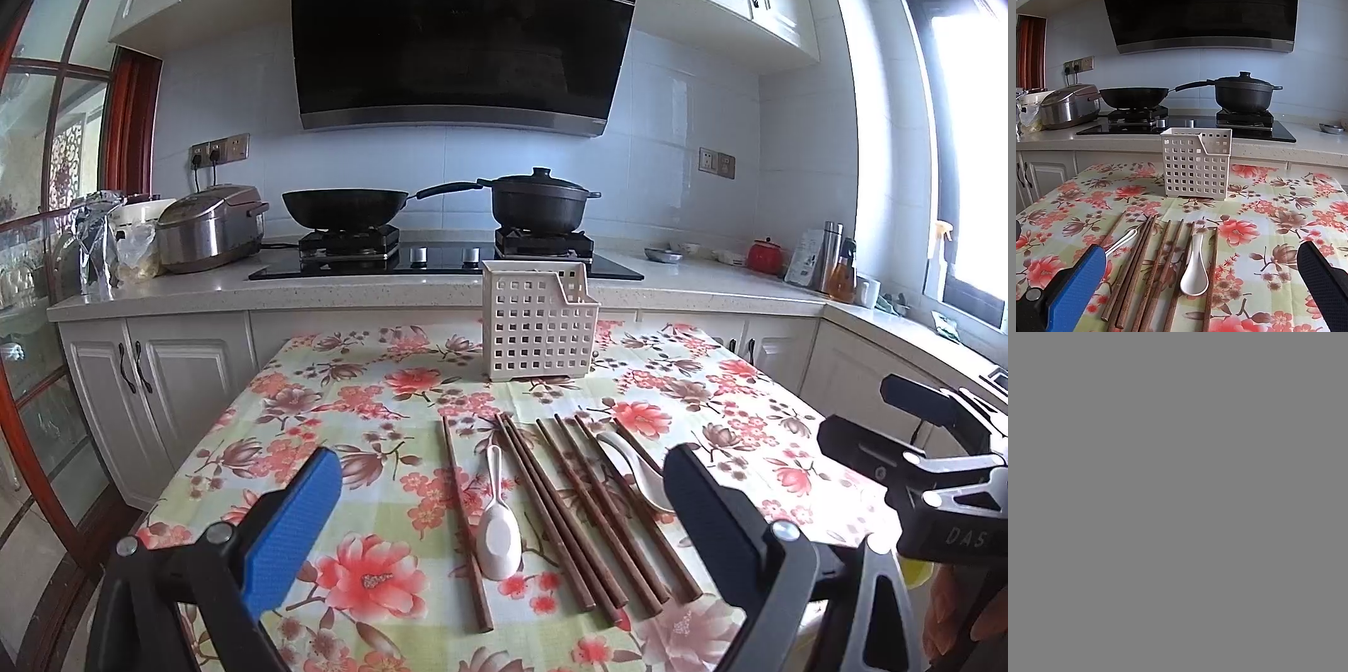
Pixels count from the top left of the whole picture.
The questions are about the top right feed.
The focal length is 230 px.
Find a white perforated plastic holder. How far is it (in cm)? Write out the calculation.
Position in the image: (1196, 166)
Edges: (1162, 162), (1229, 164)
Size in the image = sqrt((1229 - 1162)^2 + (164 - 162)^2) = 67 px
Real size: about 14.5 cm
Depth = focal length * real size / size in the image = 230 * 14.5 / 67 = 49.8 cm
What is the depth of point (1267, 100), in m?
0.80
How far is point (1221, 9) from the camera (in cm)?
81.2
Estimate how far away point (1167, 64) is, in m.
1.12
